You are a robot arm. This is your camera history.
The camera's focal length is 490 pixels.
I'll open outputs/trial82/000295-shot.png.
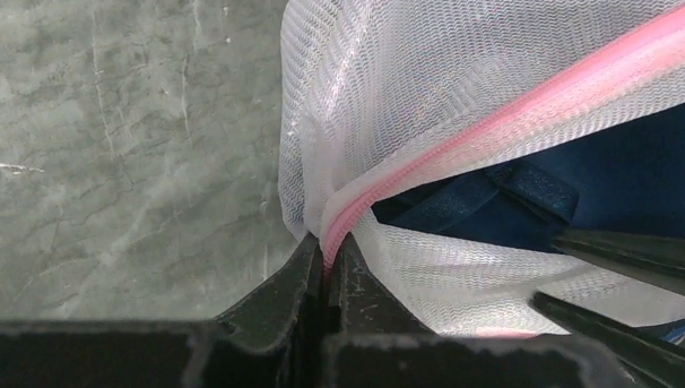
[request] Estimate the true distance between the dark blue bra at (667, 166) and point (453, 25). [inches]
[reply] 3.6 inches
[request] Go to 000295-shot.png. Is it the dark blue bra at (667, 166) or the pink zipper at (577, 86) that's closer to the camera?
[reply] the pink zipper
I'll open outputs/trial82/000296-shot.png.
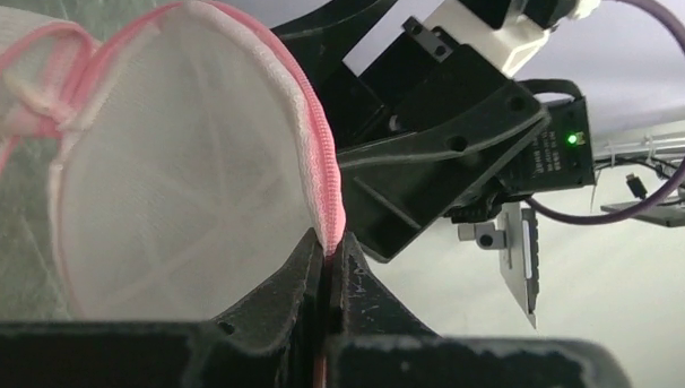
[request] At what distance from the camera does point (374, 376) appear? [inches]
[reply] 1.3 inches
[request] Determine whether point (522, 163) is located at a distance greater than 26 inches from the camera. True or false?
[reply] false
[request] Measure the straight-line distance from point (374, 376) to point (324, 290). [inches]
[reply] 2.6 inches
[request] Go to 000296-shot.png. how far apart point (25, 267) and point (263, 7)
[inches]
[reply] 18.0 inches
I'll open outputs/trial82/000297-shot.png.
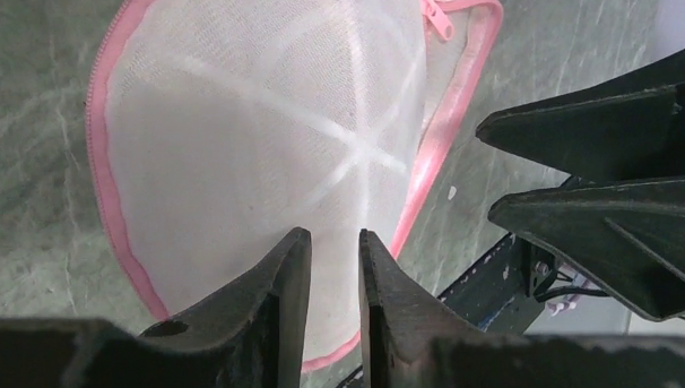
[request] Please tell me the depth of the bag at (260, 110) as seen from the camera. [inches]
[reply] 5.5 inches
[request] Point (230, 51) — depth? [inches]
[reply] 5.2 inches
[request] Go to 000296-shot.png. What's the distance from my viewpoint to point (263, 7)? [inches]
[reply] 25.1 inches
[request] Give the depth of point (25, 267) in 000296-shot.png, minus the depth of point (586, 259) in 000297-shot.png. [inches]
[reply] 4.6 inches
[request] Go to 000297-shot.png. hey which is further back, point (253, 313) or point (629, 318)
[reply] point (629, 318)
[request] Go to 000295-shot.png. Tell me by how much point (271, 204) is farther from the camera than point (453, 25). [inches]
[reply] 1.3 inches
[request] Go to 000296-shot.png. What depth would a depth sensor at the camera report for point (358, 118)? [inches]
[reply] 10.2 inches
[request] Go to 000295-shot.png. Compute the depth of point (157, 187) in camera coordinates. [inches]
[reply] 6.2 inches
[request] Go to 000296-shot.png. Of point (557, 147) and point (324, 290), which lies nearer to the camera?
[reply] point (324, 290)
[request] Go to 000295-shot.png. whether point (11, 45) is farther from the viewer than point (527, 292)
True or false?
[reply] false
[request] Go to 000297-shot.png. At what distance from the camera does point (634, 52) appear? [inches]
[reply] 20.7 inches
